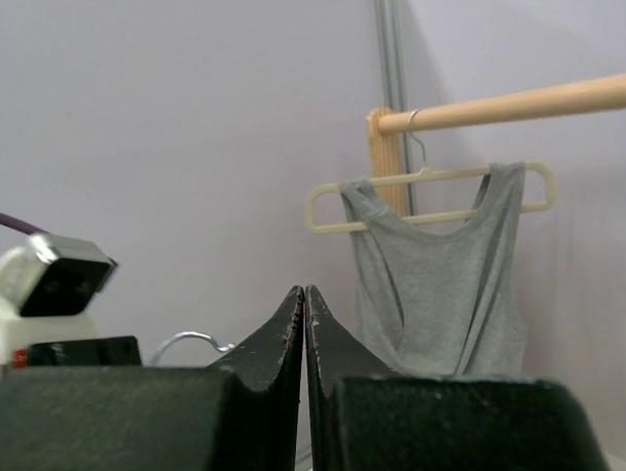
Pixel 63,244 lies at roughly 22.1 centimeters from the camera.
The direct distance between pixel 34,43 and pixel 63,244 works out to 44.2 centimeters.
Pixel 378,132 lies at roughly 62.3 centimeters from the camera.
